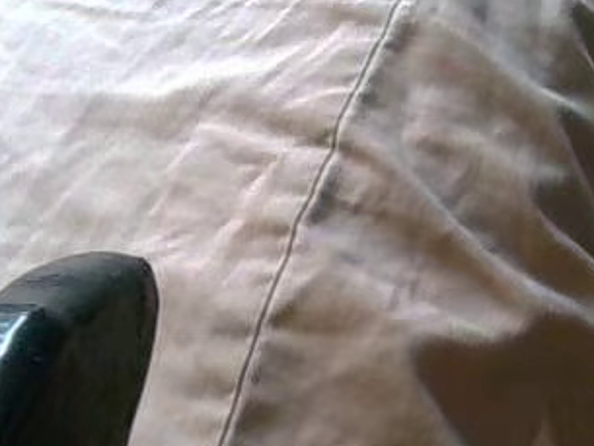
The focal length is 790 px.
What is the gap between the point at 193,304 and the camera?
0.171 meters

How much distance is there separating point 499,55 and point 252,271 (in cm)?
9.2

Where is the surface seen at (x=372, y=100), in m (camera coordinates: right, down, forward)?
(0.019, -0.031, 0.198)

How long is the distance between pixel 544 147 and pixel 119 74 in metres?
0.123

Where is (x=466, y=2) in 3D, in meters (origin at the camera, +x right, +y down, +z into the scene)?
(0.047, -0.062, 0.219)

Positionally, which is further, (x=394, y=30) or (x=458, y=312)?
(x=394, y=30)

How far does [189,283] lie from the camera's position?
0.175 meters

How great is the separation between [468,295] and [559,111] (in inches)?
2.63

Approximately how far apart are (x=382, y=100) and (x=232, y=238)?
0.172 ft

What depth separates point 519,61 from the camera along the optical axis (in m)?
0.210

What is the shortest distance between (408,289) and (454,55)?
0.073m

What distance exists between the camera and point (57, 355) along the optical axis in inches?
2.84

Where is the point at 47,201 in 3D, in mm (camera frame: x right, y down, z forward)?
(-62, -5, 208)

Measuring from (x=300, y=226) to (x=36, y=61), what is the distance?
122 millimetres

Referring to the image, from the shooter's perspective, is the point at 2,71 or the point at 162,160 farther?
the point at 2,71

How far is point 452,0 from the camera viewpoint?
0.220 meters

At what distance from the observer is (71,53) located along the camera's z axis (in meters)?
0.254

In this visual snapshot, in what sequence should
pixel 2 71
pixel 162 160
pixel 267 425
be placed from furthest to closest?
1. pixel 2 71
2. pixel 162 160
3. pixel 267 425

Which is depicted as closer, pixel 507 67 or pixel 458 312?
pixel 458 312

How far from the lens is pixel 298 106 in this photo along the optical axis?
20.4 centimetres

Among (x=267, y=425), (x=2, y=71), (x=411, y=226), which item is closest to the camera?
(x=267, y=425)

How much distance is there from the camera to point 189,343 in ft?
0.540

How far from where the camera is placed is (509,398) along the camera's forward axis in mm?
162
